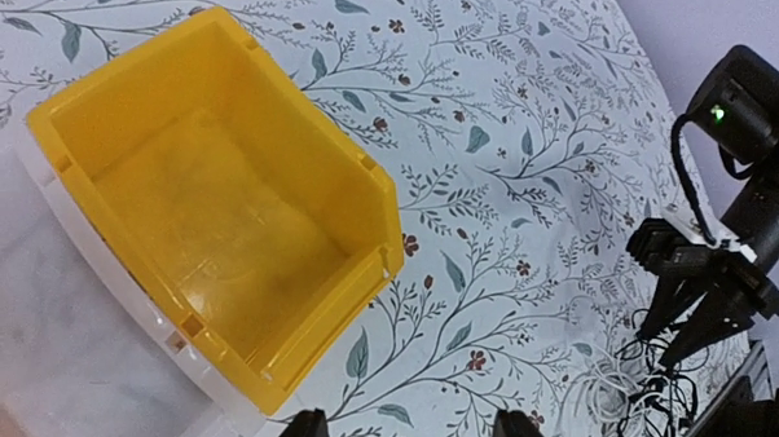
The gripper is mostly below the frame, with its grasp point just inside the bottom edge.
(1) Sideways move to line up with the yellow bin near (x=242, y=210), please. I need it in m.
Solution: left 0.102 m
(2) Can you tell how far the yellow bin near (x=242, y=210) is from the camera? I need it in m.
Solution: 0.253 m
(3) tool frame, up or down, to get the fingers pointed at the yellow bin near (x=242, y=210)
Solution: down
